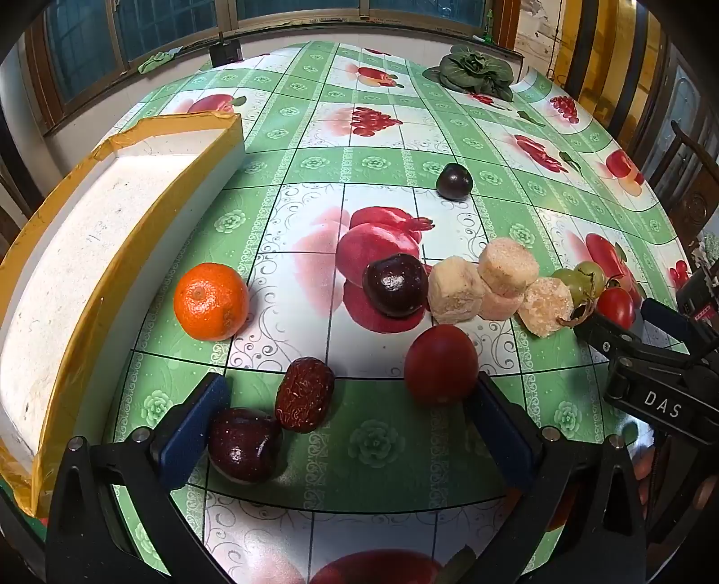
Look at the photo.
<question>Find which of pixel 241,395 and pixel 543,220 lies farther from the camera. Tell me briefly.</question>
<answer>Looks like pixel 543,220.</answer>
<question>Find which of pixel 298,504 and pixel 564,195 lies farther from the camera. Tell me briefly.</question>
<answer>Looks like pixel 564,195.</answer>
<question>Find which of pixel 493,160 and pixel 228,502 lies farther from the camera. Tell me briefly.</question>
<answer>Looks like pixel 493,160.</answer>
<question>How far is pixel 126,241 from where the picture was taken (centimetres)? Tell me briefly.</question>
<answer>It's 9.6 centimetres away.</answer>
<question>Give an estimate of the distance between pixel 241,395 and pixel 228,502. I need it in centimetres. Tell me briefly.</question>
<answer>4.9 centimetres</answer>
<question>How far off is pixel 126,241 from pixel 493,160 (centimetres)? Tell me briefly.</question>
<answer>Estimated: 29.3 centimetres.</answer>
